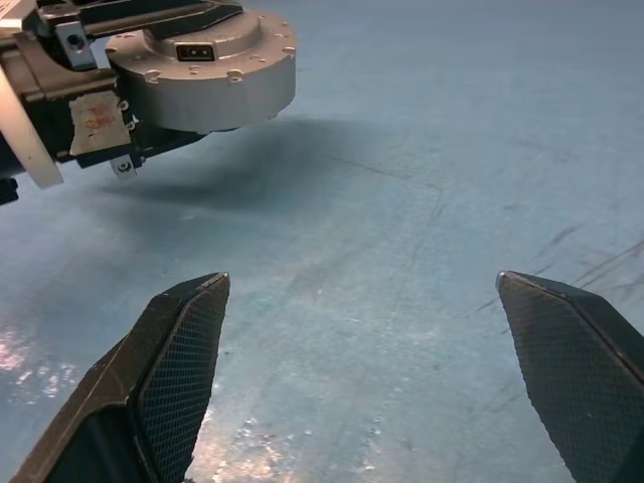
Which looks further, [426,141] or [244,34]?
[426,141]

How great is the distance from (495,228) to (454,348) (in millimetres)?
64

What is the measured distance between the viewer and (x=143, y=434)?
0.060 m

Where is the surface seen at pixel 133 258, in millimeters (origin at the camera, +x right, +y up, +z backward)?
(-101, -7, -215)

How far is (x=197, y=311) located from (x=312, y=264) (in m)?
0.109

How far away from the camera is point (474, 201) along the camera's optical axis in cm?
19.3

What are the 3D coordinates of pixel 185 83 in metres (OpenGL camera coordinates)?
(-0.056, 0.068, -0.165)

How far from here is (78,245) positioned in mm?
231

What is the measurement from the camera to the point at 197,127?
0.599 feet

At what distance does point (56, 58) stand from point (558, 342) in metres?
0.198

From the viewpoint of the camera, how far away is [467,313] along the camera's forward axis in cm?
15.6

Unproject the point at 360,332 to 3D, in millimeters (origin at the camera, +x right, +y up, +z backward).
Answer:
(17, -35, -160)

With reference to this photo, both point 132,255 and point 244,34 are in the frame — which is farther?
point 132,255

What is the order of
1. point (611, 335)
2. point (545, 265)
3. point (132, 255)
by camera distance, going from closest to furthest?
point (611, 335)
point (545, 265)
point (132, 255)

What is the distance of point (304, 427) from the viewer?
5.50 inches

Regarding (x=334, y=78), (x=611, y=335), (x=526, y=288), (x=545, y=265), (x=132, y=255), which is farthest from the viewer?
(x=334, y=78)

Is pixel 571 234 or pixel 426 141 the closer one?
pixel 571 234

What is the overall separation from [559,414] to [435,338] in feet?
0.247

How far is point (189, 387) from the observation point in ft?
0.250

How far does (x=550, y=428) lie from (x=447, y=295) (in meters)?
0.086

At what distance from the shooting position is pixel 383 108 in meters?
0.269

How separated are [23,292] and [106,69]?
0.130 metres

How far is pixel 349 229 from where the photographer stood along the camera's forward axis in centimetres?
19.8
